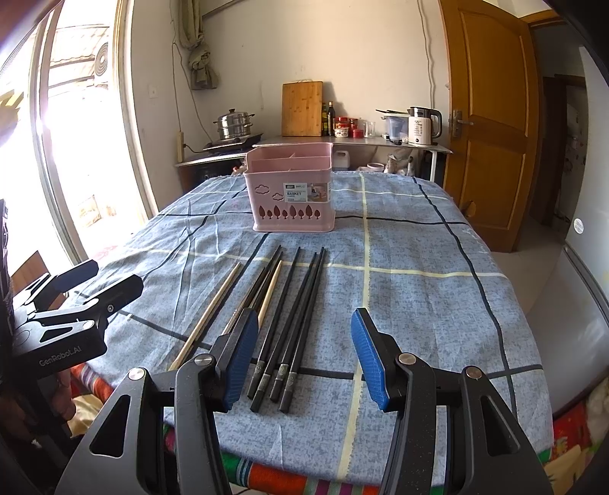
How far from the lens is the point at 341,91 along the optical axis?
54.59 inches

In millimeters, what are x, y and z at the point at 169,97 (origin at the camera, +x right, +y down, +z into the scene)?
(-960, -1133, 1187)

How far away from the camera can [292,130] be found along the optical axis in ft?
5.17

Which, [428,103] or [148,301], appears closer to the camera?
[148,301]

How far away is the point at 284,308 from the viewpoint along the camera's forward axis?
0.26 meters

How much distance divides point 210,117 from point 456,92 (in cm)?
189.7

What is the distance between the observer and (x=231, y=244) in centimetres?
38.0

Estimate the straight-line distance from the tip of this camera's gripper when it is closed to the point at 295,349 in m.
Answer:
0.10

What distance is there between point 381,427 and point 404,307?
0.461ft

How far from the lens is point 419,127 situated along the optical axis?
1.05 m

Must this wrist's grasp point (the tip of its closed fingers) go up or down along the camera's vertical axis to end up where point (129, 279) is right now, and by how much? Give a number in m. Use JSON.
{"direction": "up", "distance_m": 0.019}

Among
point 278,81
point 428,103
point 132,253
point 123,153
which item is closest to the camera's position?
point 132,253

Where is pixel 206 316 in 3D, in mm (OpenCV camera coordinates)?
(-115, 72, 255)

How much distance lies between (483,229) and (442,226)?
1.46 meters

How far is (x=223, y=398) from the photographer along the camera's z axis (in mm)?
62

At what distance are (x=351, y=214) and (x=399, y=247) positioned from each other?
0.464 ft

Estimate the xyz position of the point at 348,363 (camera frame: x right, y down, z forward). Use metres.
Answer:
(0.041, 0.098, 0.196)

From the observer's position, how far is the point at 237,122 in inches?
54.49

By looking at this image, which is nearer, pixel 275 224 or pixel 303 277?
pixel 303 277

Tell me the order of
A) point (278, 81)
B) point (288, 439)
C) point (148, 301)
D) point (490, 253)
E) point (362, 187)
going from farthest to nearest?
point (278, 81)
point (362, 187)
point (490, 253)
point (148, 301)
point (288, 439)

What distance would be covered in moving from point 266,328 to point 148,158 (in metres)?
1.56

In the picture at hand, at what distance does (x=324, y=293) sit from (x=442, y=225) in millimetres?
278

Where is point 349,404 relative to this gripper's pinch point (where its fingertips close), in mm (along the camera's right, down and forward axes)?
(37, 86, 33)

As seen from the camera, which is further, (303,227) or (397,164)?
(397,164)

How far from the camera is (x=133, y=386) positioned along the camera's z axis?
0.177 feet

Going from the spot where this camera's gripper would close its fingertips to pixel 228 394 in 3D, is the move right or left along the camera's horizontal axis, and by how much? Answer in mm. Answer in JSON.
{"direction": "left", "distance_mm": 26}

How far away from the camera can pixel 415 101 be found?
1.29m
